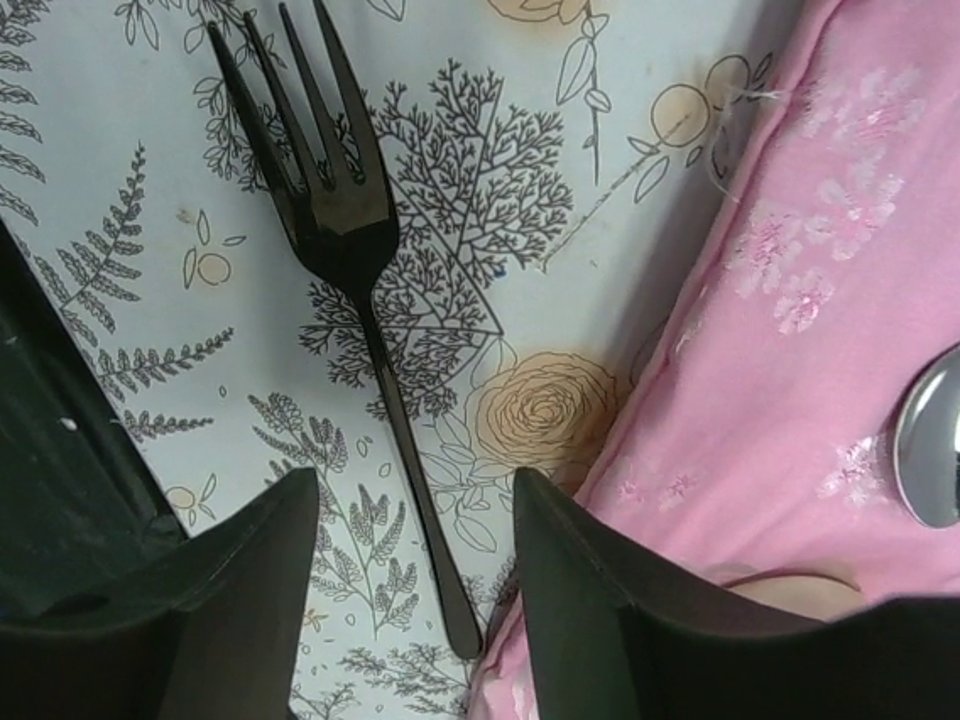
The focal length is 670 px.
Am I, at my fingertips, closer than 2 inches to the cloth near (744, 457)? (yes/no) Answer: No.
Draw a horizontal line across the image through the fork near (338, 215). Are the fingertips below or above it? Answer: Below.
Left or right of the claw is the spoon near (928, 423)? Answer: Right.
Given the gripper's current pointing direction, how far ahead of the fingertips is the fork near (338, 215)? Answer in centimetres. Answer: About 3.6 centimetres.
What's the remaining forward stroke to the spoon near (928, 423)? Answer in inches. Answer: About 0.9 inches.
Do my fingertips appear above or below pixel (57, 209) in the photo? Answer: Below.
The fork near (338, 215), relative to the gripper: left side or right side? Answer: Left.
